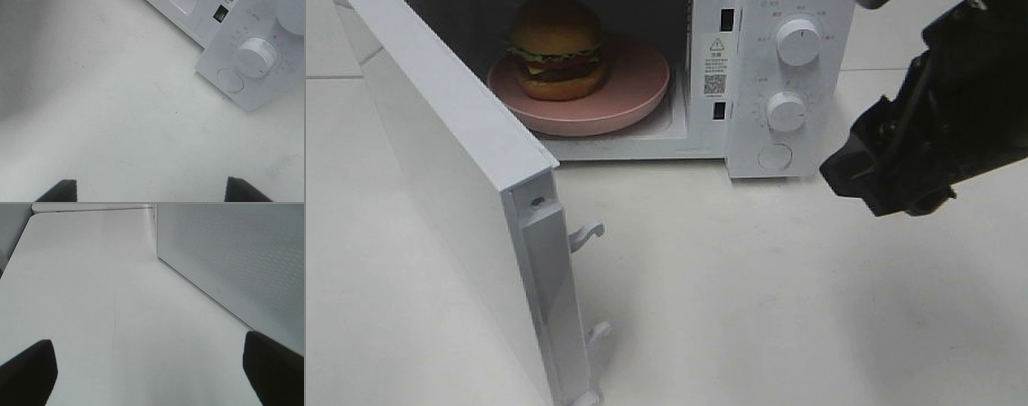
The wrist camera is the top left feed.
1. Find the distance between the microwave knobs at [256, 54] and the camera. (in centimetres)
27.4
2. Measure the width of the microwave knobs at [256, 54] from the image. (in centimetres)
4.1
